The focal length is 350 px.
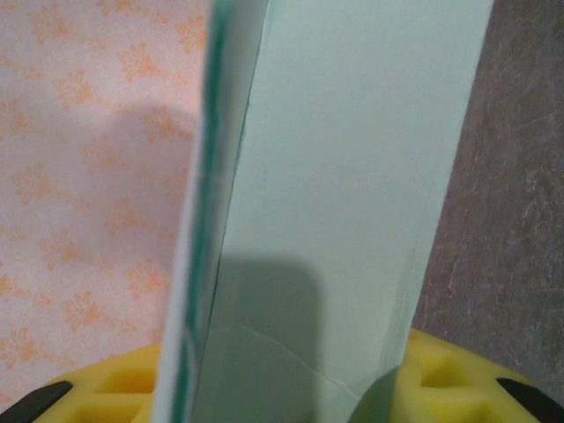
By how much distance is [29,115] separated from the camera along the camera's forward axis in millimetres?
408

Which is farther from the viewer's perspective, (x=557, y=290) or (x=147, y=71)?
(x=147, y=71)

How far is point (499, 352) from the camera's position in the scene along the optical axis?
309mm

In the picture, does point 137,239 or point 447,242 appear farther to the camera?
point 137,239

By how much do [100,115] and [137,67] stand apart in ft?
0.276

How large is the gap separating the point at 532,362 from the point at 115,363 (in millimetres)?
329

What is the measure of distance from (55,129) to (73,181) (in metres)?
0.066

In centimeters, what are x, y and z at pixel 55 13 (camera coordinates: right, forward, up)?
(-26.5, 40.9, 23.7)

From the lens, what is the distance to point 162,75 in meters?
0.488

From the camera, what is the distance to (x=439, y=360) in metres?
0.070

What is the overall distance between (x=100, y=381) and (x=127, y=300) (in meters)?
0.472

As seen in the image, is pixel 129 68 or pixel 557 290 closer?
pixel 557 290

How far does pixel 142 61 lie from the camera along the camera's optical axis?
47.3 centimetres

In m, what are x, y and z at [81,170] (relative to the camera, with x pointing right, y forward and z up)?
(-0.255, 0.448, 0.054)

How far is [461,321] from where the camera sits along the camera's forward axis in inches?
14.32

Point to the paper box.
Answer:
(352, 176)

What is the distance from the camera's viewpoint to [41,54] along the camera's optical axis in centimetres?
40.7

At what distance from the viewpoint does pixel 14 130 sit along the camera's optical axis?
0.405m
